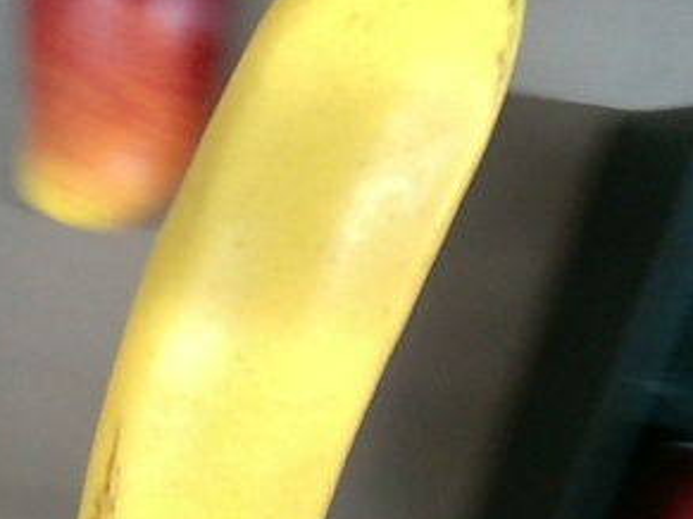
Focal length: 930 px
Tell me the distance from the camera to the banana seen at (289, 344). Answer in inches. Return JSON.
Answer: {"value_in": 5}
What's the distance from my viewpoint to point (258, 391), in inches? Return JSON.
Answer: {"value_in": 5}
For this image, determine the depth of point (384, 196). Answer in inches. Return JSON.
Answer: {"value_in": 5}
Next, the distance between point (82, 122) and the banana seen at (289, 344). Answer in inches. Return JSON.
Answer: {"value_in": 7}
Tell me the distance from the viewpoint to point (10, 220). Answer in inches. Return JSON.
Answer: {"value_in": 13}
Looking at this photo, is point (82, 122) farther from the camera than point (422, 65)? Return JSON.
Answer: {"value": true}
